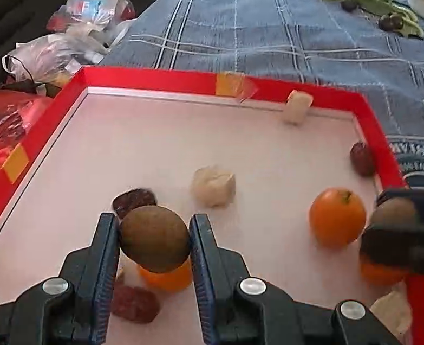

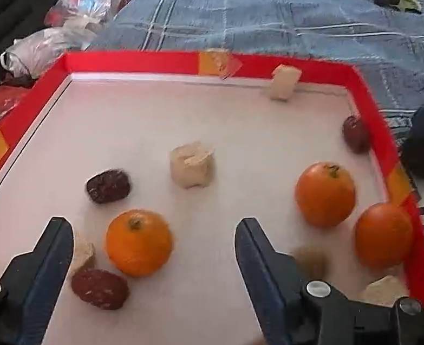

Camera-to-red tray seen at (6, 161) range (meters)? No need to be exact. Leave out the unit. 0.20
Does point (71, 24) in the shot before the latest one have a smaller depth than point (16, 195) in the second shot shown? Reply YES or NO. NO
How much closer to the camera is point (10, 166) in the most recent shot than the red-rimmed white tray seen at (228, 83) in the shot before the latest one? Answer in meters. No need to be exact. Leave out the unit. 0.07
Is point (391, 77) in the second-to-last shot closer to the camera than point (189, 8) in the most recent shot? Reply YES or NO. YES
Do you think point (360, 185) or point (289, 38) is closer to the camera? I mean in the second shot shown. point (360, 185)
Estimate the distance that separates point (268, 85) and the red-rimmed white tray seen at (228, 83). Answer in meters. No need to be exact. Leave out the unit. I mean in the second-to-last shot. 0.03
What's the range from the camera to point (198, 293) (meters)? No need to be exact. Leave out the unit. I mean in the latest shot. 0.15
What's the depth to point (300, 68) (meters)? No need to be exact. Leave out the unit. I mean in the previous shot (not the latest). 0.34
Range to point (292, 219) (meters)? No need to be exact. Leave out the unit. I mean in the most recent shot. 0.18
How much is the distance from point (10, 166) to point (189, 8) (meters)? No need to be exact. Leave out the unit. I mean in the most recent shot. 0.31
